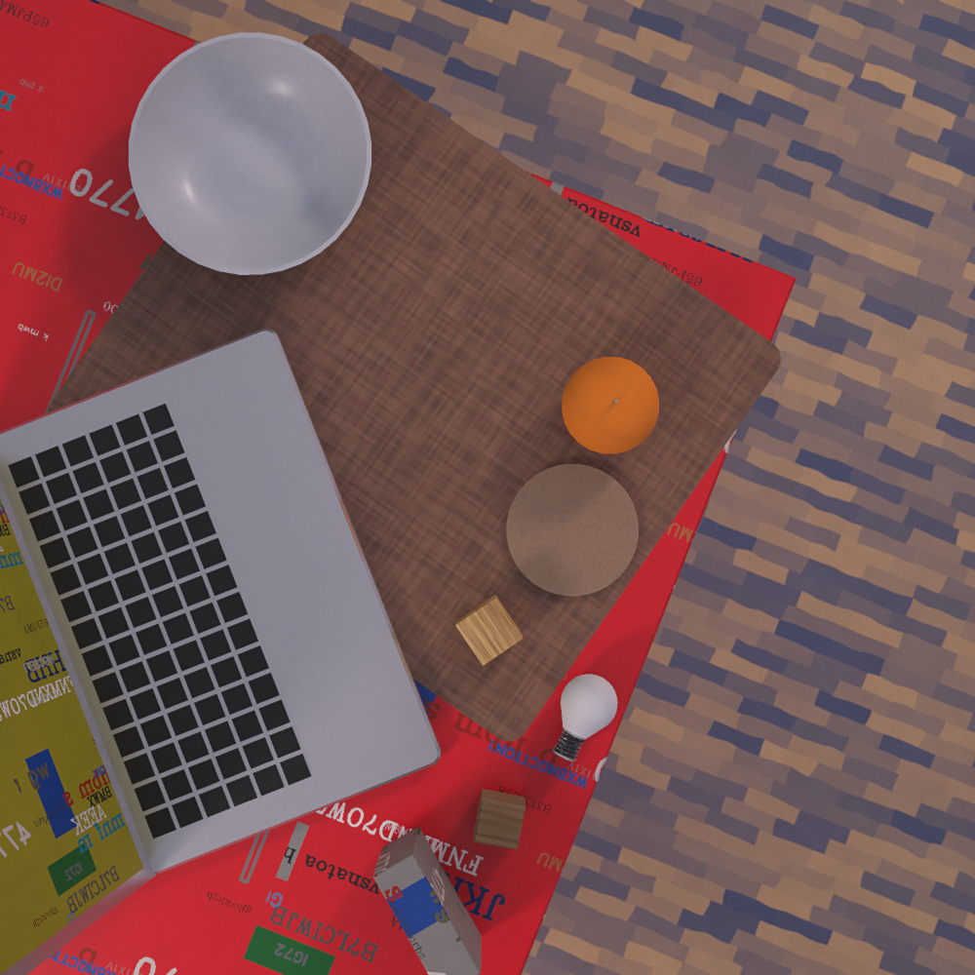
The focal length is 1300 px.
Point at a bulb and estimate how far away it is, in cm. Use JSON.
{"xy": [584, 712], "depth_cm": 83.2}
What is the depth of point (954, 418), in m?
1.73
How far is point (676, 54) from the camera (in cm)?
173.9
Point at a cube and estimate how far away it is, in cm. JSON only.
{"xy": [488, 630], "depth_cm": 83.7}
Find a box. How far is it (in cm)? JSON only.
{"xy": [428, 907], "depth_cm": 79.5}
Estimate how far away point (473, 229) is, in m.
0.87
